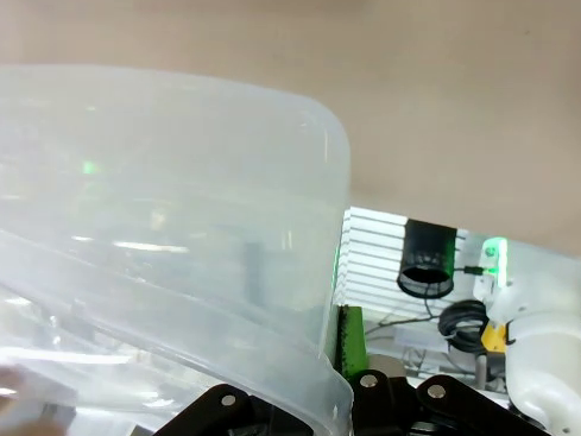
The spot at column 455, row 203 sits 38.3 cm from the camera.
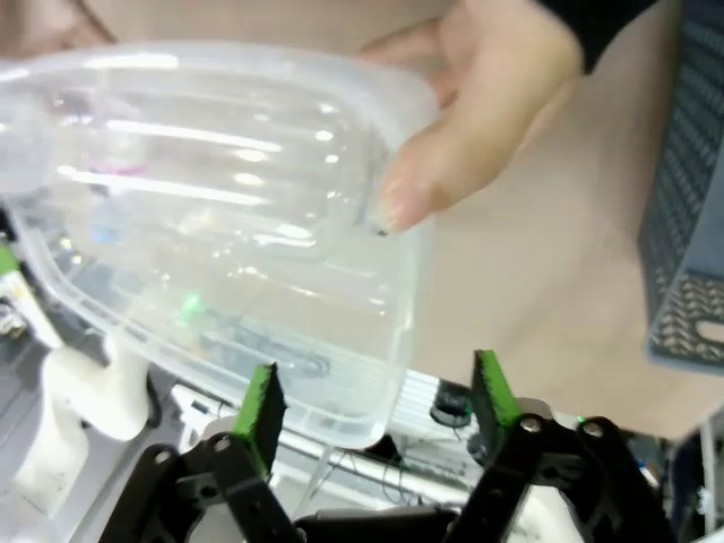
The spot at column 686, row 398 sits 41.8 cm from the camera.
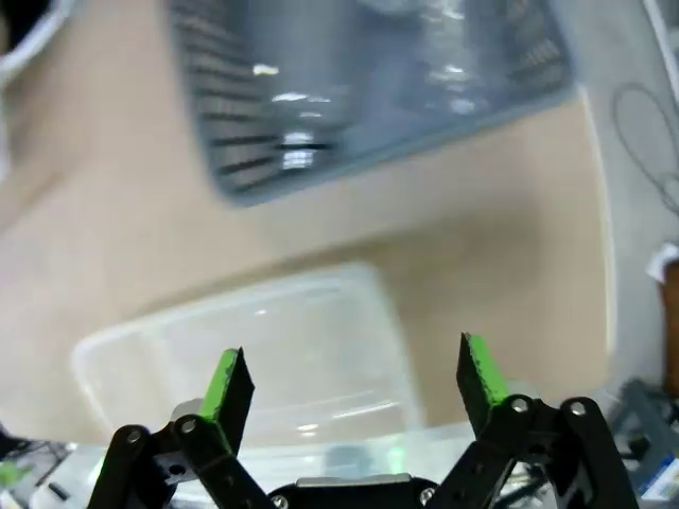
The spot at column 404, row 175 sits 30.8 cm from the camera.
